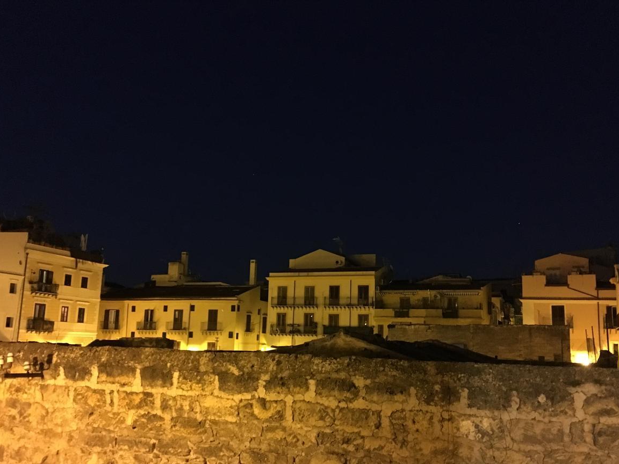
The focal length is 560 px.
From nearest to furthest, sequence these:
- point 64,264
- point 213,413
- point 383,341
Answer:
point 213,413
point 383,341
point 64,264

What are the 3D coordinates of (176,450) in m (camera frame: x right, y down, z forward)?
(-1.23, 2.02, 5.18)

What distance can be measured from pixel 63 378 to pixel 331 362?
2.98 meters

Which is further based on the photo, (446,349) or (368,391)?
(446,349)

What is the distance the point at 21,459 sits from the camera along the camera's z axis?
19.3ft

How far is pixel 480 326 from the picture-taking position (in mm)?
23997

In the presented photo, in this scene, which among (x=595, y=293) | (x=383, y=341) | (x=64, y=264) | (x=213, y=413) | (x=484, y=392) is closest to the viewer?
(x=484, y=392)

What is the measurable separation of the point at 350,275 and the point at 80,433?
37883 mm

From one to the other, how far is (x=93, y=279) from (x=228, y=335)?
37.5 ft

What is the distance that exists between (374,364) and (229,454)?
5.13ft

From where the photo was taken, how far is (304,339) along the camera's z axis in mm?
42815

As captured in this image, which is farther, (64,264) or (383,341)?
(64,264)

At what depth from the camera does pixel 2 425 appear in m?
6.06

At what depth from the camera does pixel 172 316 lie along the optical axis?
44.9 meters

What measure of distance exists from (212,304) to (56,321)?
1117cm

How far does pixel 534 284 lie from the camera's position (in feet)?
118

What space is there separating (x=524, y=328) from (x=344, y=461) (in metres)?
20.9

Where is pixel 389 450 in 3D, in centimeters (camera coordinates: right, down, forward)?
(64, 174, 445)

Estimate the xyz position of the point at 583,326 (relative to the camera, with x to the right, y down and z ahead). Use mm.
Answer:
(17041, 5909, 34727)

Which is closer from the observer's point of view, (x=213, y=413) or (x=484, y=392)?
(x=484, y=392)

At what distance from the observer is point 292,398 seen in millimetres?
4806

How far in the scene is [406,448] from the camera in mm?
4405

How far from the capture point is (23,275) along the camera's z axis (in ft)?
124
